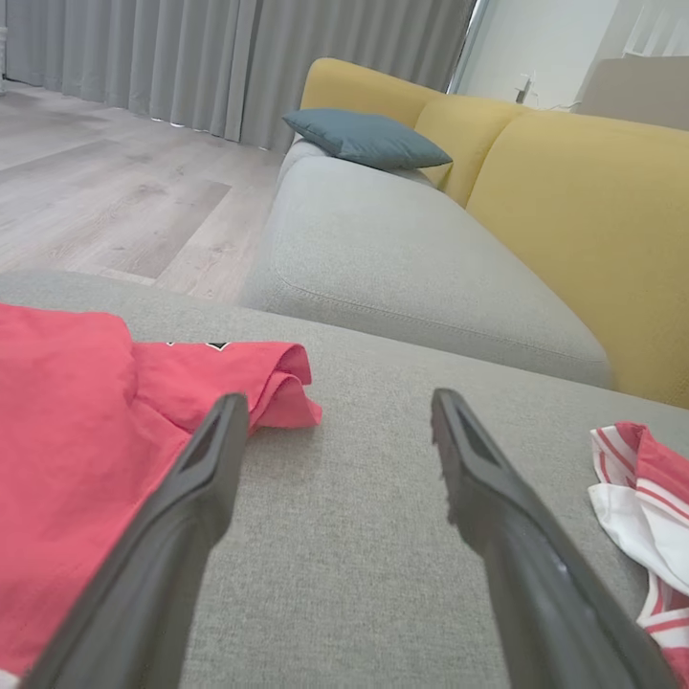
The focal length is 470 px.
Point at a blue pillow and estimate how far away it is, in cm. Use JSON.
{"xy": [367, 140], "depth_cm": 157.3}
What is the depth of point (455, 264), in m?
0.759
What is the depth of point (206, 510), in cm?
7.9
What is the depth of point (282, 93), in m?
3.334
